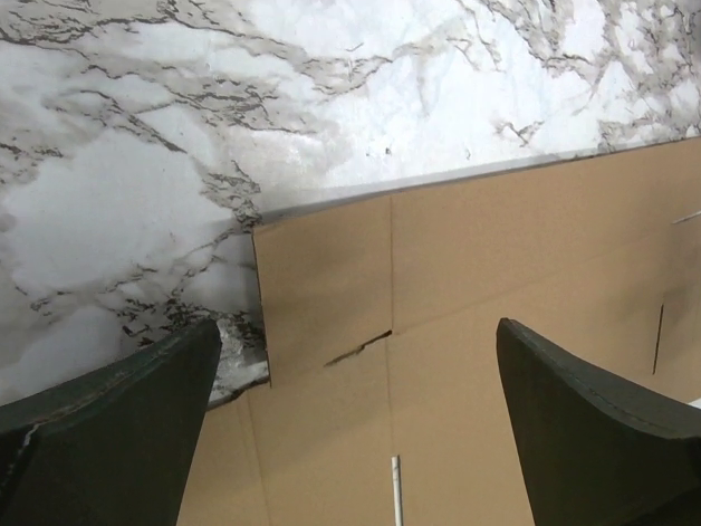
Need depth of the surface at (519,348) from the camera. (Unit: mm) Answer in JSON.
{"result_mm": 122}

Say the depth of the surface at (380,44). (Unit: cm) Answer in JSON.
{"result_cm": 17.3}

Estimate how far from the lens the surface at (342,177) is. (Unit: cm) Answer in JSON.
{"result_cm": 17.5}

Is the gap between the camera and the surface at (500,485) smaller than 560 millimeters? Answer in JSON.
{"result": true}

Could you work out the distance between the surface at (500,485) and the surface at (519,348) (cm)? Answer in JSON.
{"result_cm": 18.6}

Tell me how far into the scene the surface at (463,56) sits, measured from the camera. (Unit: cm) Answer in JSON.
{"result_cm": 19.5}

